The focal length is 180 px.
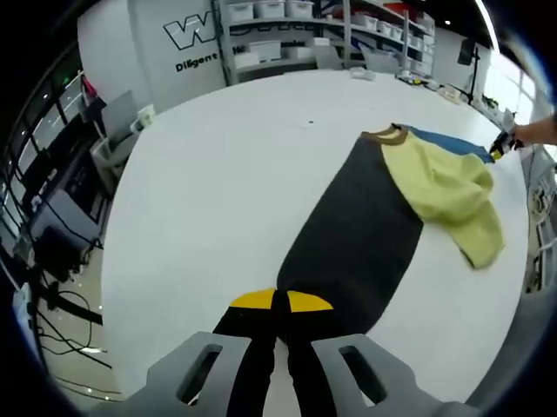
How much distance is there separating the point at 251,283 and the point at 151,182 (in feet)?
0.96

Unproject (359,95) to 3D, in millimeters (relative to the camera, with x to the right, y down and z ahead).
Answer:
(266, -384, 508)

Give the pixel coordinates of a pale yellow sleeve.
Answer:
[453, 191]

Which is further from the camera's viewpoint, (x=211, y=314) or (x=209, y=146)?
(x=209, y=146)

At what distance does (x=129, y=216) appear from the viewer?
9.87 inches

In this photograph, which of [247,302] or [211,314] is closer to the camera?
[247,302]

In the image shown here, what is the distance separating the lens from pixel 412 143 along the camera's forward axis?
11.88 inches

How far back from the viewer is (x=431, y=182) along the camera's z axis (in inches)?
9.24

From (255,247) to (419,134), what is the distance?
0.45 metres

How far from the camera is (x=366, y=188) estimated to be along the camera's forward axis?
0.23 meters

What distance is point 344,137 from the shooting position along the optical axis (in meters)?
0.33

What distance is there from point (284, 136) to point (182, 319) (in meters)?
0.34

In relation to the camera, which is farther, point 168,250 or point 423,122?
point 423,122

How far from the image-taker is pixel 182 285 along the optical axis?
17.7cm

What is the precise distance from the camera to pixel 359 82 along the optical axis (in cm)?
64.9

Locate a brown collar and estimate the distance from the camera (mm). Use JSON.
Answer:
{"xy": [386, 133], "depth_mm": 326}

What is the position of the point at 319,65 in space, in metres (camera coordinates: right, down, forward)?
(0.425, -1.612, 1.601)

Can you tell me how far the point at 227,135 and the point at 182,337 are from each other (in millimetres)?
380

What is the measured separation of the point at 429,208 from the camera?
0.20 m
